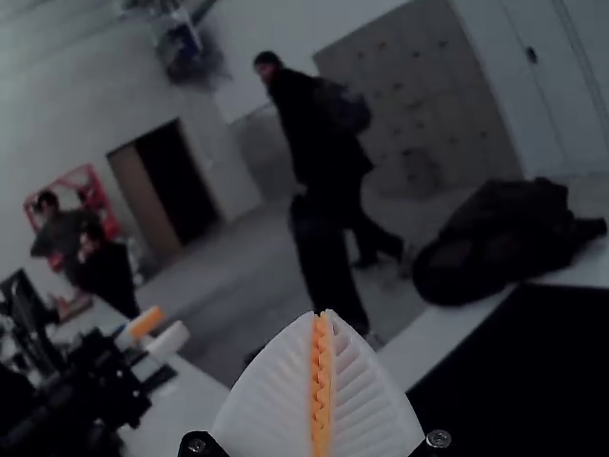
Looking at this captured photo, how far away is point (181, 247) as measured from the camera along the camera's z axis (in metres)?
6.76

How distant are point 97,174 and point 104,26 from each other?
79.21 inches

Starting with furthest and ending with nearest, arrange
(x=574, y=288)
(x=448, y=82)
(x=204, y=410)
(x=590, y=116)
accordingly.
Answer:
(x=448, y=82)
(x=590, y=116)
(x=204, y=410)
(x=574, y=288)

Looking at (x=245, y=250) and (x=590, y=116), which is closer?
(x=590, y=116)

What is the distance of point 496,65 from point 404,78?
103.9 cm

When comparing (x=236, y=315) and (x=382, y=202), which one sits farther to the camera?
(x=382, y=202)

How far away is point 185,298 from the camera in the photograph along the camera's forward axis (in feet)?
17.84

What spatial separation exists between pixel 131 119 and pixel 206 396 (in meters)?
5.70

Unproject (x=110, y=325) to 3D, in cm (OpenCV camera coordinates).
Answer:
(-109.8, 47.5, 266.5)

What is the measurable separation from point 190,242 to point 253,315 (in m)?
2.99

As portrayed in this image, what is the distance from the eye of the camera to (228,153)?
7.01 meters

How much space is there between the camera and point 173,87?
6.53 m

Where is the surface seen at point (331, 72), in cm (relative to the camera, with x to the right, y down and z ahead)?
(21.1, -173.3, 529.0)

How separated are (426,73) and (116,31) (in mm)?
4163

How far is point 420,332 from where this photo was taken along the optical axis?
1.14 meters

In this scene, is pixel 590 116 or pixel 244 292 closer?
pixel 590 116

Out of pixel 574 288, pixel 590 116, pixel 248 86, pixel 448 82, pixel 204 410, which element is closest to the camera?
pixel 574 288

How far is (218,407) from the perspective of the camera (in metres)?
1.22

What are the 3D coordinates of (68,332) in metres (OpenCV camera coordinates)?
(-1.540, 0.596, 2.954)

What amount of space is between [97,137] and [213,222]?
198.4 centimetres

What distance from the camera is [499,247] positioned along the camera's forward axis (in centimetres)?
106.3

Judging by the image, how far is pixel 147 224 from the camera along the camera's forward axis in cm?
651.1

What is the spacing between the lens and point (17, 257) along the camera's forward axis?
17.859 feet
